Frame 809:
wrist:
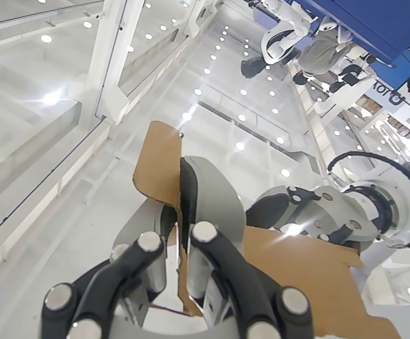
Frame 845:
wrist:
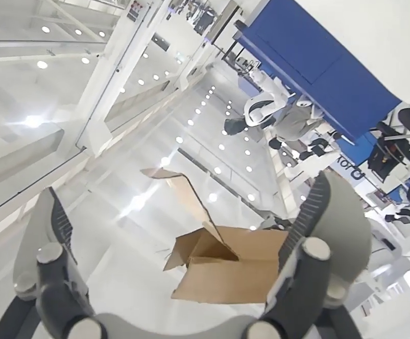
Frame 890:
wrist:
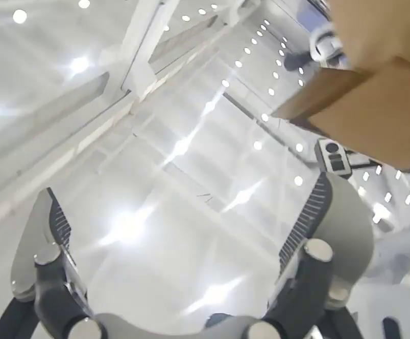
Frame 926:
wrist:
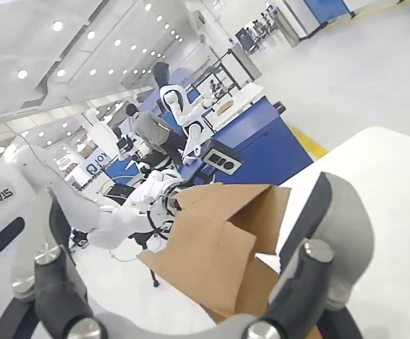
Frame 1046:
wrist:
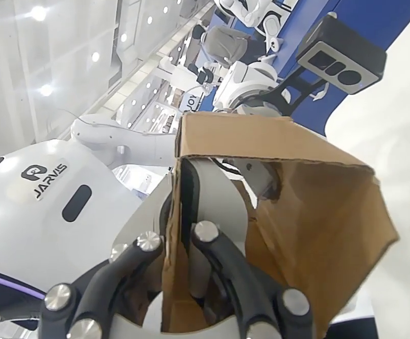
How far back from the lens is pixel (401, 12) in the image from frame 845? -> 0.35m
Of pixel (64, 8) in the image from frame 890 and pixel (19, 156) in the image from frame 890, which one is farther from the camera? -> pixel (64, 8) in the image from frame 890
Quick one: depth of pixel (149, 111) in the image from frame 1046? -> 6.24m
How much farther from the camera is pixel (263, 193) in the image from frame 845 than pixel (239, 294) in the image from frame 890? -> 3.19m
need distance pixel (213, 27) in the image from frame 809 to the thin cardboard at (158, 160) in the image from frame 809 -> 8.55m
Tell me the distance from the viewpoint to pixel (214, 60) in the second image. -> 7.20m
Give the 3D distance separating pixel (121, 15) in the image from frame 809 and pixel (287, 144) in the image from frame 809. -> 4.70m
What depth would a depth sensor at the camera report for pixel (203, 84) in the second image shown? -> 7.77m
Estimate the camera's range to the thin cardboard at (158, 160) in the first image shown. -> 0.13m
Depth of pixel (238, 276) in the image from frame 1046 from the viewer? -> 0.07m
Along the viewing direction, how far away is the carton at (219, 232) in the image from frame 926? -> 0.23m
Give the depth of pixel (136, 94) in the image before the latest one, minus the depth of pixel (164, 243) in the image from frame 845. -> 2.34m
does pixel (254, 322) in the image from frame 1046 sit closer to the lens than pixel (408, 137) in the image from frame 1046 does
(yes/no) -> yes
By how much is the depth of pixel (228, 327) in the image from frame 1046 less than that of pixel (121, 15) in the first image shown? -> 4.51m
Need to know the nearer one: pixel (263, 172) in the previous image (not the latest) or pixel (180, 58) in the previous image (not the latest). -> pixel (263, 172) in the previous image (not the latest)
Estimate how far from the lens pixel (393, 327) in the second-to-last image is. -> 0.38m
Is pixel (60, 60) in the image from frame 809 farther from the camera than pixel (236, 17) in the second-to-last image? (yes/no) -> no
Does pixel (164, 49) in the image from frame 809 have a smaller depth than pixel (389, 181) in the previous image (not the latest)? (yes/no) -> no
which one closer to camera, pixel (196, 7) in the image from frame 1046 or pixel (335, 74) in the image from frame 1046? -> pixel (335, 74) in the image from frame 1046
